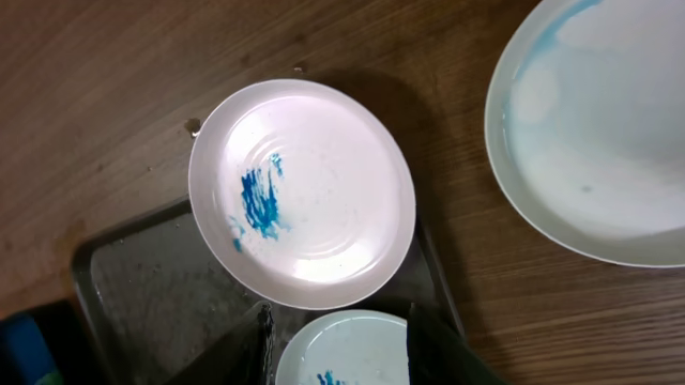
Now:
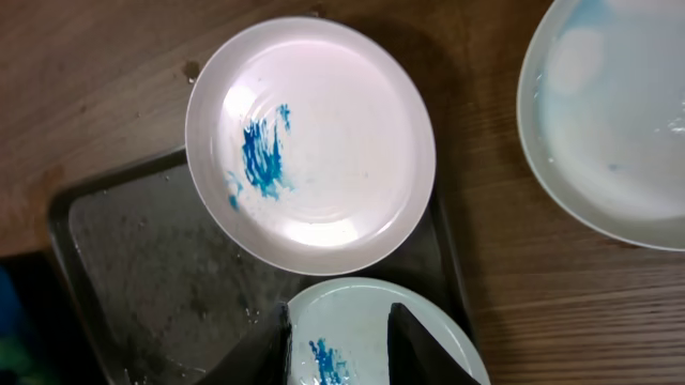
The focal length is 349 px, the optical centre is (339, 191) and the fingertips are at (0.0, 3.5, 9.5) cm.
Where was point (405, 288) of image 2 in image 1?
[401, 317]
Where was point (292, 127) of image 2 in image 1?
[284, 173]
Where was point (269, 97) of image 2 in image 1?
[261, 148]
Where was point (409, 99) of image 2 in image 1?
[385, 140]
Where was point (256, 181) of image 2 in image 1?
[256, 224]
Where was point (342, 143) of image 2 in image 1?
[330, 184]
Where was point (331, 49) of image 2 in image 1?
[311, 102]
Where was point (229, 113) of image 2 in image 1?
[227, 165]
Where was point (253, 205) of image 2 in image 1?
[255, 246]
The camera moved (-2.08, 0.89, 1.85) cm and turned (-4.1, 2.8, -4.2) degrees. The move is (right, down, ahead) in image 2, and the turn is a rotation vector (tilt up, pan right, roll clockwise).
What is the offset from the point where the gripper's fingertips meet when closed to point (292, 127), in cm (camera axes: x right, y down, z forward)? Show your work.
In image 1: (284, 173)
Lens distortion: small
With the camera's turn undone = (284, 173) rotated by (4.1, -2.8, 4.2) degrees = (268, 143)
Shift in x = 268 - 292 = -24 px
Pixels from centre = 268 - 339 = -71 px
Depth = (focal length * move right - pixels from centre * move ahead) / shift = (349 * (-2.08) - (-71) * 1.85) / (-24) = (-725.92 - (-131.35)) / (-24) = -594.57 / (-24) = 24.8 cm
Right of the camera = (x - centre x) * depth / focal length = (292 - 339) * 24.8 / 349 = -3.3 cm
Down from the camera = (y - centre y) * depth / focal length = (127 - 191) * 24.8 / 349 = -4.5 cm
Offset = (right, down, depth) - fingertips = (-3.3, -4.5, 24.8) - (0.0, 3.5, 9.5) = (-3.3, -8.0, 15.3) cm
Between the fingers? no
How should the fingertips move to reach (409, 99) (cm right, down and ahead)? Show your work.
In image 1: (385, 140)
Lens distortion: small
With the camera's turn undone = (385, 140) rotated by (4.1, -2.8, 4.2) degrees = (373, 117)
Shift in x = 373 - 409 = -36 px
Pixels from centre = 373 - 339 = 34 px
Depth = (focal length * move right - pixels from centre * move ahead) / shift = (349 * (-2.08) - 34 * 1.85) / (-36) = (-725.92 - 62.9) / (-36) = -788.82 / (-36) = 21.9 cm
Right of the camera = (x - centre x) * depth / focal length = (409 - 339) * 21.9 / 349 = 4.4 cm
Down from the camera = (y - centre y) * depth / focal length = (99 - 191) * 21.9 / 349 = -5.8 cm
Offset = (right, down, depth) - fingertips = (4.4, -5.8, 21.9) - (0.0, 3.5, 9.5) = (4.4, -9.3, 12.4) cm
Between the fingers? no
